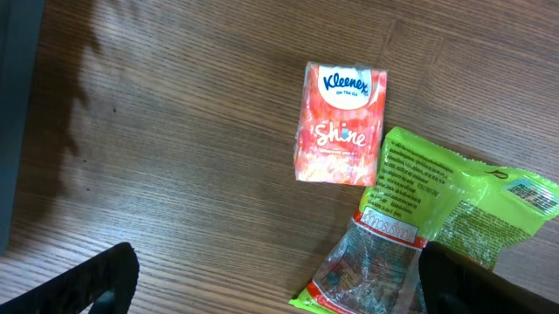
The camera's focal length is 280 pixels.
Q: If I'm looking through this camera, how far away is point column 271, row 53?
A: 19.5 cm
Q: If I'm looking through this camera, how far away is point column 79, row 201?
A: 21.7 cm
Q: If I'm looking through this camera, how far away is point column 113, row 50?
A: 19.2 cm
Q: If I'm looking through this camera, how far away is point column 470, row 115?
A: 20.8 cm
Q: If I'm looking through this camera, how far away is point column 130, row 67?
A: 19.5 cm
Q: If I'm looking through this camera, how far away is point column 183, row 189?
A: 21.6 cm
